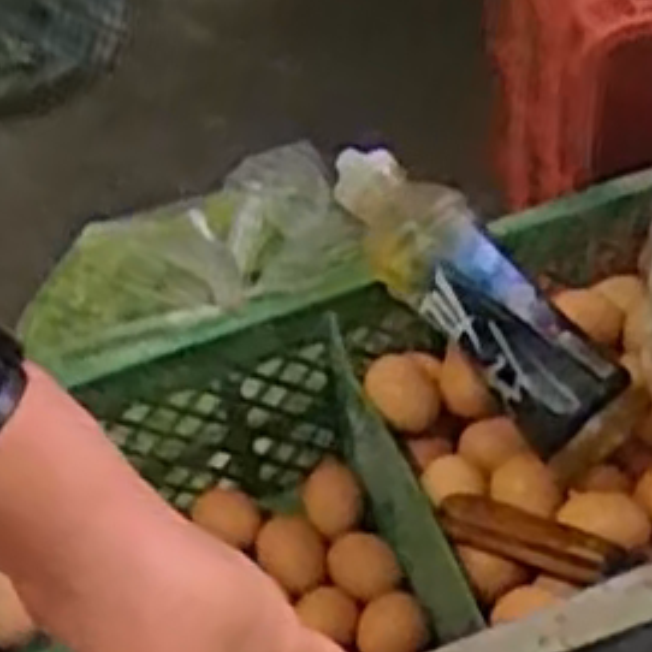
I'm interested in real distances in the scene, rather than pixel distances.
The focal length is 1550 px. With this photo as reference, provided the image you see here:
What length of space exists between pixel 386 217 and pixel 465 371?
108 millimetres

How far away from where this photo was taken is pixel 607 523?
0.853 m

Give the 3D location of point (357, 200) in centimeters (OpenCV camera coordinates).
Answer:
(1.8, -7.3, 90.6)

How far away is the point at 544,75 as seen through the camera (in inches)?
39.32

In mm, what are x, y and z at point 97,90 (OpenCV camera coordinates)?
(-284, -294, 1920)

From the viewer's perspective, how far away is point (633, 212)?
0.971 meters

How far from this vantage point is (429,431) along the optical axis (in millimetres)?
963

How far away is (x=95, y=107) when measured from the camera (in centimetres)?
188.9

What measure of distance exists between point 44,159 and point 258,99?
0.866ft

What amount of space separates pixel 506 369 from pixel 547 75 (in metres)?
0.230

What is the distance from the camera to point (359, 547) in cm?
98.4

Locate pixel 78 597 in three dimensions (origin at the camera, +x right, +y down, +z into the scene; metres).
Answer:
(-0.074, 0.081, 0.470)

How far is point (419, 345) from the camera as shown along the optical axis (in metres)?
0.953

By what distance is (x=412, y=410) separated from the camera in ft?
3.172

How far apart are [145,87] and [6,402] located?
1.480 meters

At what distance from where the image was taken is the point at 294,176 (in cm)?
127.3
